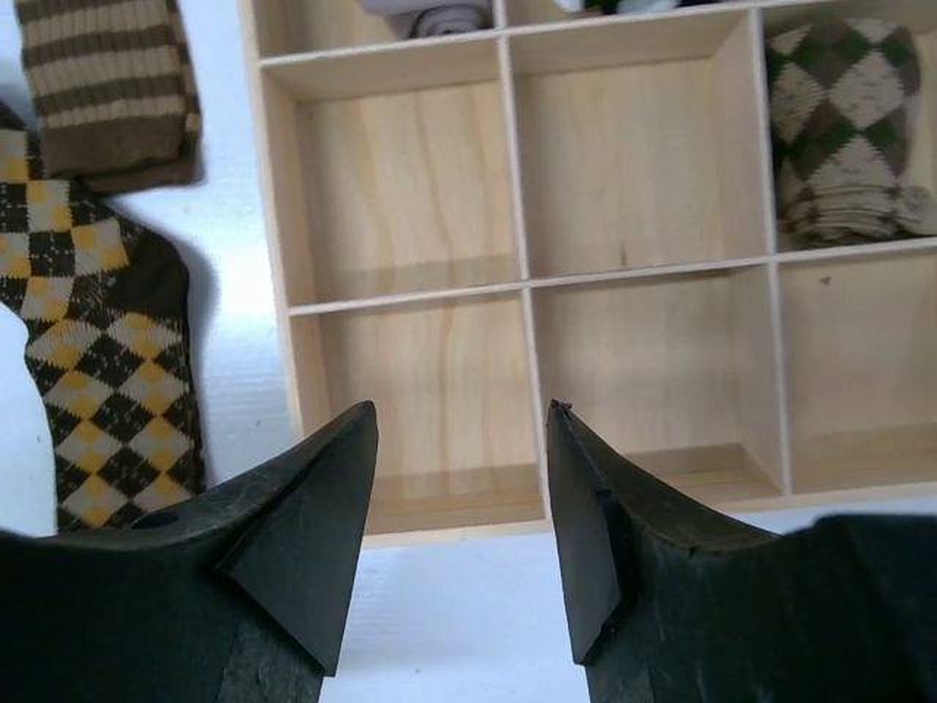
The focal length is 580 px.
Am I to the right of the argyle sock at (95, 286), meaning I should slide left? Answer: yes
